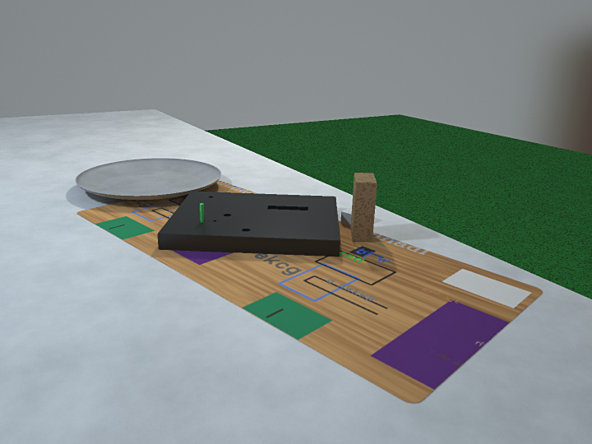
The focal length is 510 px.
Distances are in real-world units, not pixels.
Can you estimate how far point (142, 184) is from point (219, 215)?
Around 9 in
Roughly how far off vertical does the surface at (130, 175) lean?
Around 88 degrees
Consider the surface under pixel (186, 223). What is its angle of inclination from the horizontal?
Around 0 degrees
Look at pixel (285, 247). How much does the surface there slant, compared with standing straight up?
Around 0 degrees
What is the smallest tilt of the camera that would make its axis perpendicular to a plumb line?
Around 21 degrees
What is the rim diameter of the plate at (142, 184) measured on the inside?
Around 8 in
